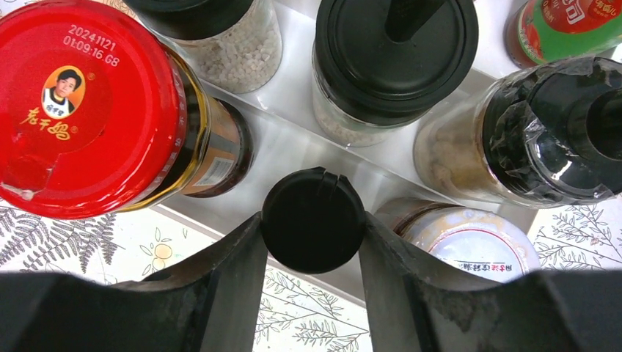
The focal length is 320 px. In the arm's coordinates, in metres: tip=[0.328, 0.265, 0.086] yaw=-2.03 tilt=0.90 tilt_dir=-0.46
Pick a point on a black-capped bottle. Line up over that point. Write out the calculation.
Black-capped bottle: at (314, 212)
Where the gripper would land: (312, 218)
Error right in the picture ≈ 0.002 m
Error up in the picture ≈ 0.005 m
Picture right, in the arm's axes = (cos(yaw), sin(yaw)) = (cos(-2.03), sin(-2.03)) = (-0.443, -0.896)
Picture up, in the arm's axes = (-sin(yaw), cos(yaw)) = (0.896, -0.443)
Move = error right × picture right + error up × picture up = 0.002 × (-0.443, -0.896) + 0.005 × (0.896, -0.443) = (0.004, -0.004) m
Target = tip + move = (0.328, 0.265) + (0.004, -0.004) = (0.332, 0.261) m
Length of the move = √(0.004² + (-0.004)²) = 0.006 m
Lined up already (within 0.02 m)? 0.006 < 0.02, so yes
